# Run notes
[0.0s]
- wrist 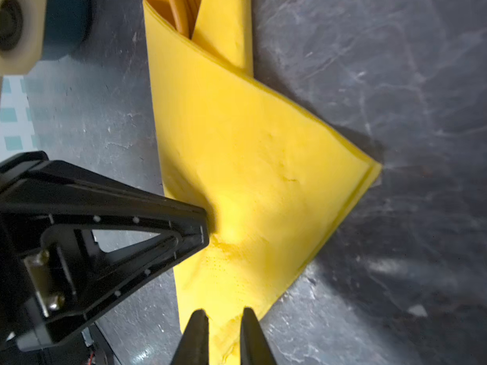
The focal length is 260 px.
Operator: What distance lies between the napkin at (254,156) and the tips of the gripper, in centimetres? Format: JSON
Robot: {"estimate_cm": 6.1}
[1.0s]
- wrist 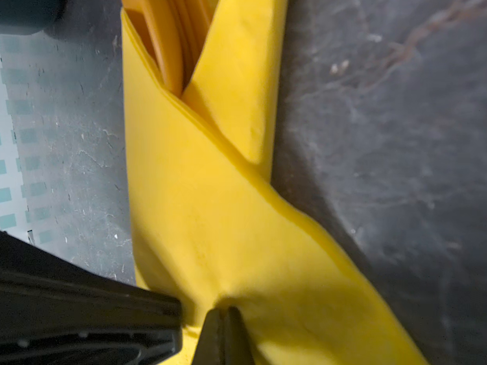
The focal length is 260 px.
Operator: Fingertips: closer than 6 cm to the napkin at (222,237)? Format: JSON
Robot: {"estimate": true}
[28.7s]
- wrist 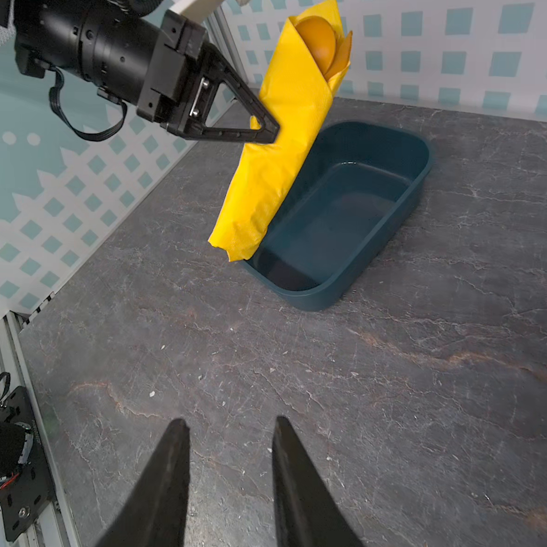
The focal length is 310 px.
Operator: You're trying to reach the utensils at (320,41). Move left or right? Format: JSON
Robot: {"estimate": "right"}
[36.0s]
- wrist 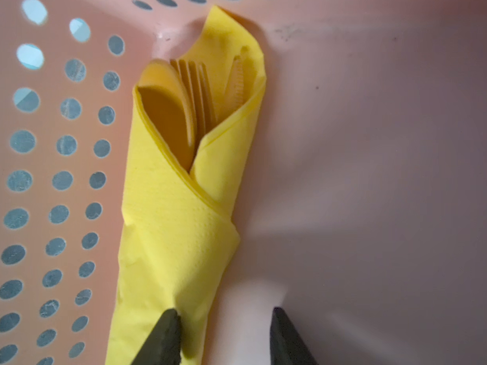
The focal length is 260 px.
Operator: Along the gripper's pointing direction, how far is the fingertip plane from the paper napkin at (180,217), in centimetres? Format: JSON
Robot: {"estimate_cm": 1.3}
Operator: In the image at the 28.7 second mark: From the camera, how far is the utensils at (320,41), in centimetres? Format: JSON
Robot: {"estimate_cm": 24.6}
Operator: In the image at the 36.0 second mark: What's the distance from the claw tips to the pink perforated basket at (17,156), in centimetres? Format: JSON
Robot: {"estimate_cm": 10.0}
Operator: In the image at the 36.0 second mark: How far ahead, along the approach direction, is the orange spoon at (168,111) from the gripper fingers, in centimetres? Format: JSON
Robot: {"estimate_cm": 3.7}
